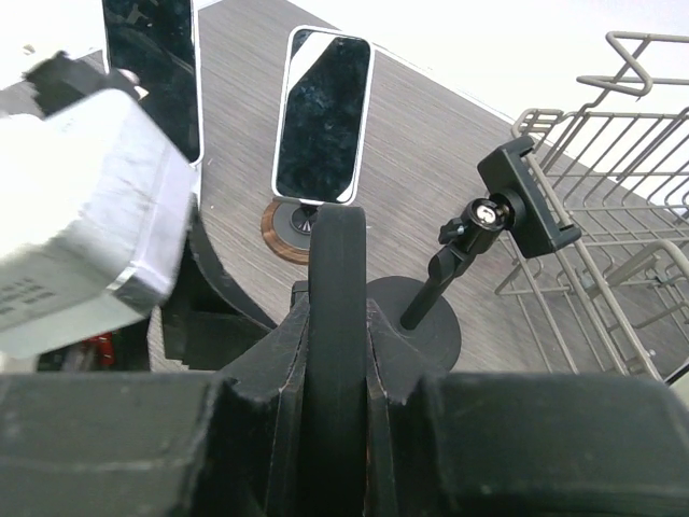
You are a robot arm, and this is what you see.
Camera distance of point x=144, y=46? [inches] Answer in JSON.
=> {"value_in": 13.7}
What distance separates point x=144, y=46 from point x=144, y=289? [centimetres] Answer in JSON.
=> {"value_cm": 35.3}
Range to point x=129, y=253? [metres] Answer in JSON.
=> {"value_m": 0.070}
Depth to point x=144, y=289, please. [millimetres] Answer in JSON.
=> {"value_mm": 73}
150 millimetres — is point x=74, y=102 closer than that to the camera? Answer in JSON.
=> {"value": true}
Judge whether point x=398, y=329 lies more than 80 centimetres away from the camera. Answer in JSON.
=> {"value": false}
